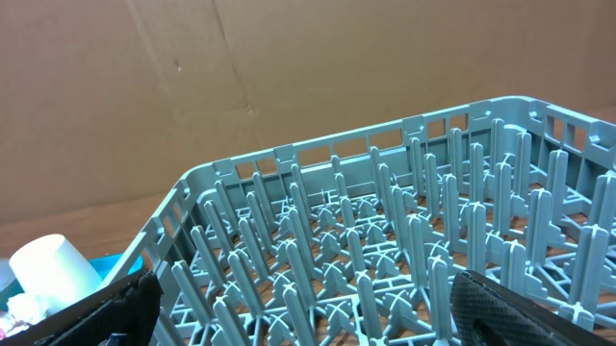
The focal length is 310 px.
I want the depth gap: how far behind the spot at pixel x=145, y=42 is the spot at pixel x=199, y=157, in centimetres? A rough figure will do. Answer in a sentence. The spot at pixel x=199, y=157 sits deeper in the scene than the spot at pixel x=145, y=42, by 9 cm.
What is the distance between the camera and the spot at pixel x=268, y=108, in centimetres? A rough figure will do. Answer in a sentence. In this image, the depth of the spot at pixel x=268, y=108 is roughly 59 cm.
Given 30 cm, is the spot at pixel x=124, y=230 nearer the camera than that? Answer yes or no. no
